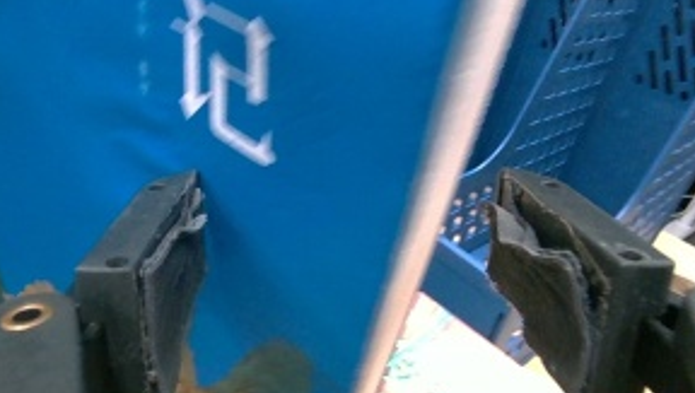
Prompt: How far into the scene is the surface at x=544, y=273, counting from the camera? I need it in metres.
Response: Approx. 0.081 m.

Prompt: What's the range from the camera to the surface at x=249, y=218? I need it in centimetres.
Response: Approx. 9.8 cm.

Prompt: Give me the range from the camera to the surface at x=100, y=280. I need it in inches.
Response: Approx. 2.5 in.

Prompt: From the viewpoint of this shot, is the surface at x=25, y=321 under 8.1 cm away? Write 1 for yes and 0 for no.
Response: 1

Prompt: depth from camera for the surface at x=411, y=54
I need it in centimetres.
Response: Approx. 7.5 cm.

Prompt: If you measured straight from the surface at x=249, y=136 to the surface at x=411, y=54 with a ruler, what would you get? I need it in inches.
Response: Approx. 1.4 in.

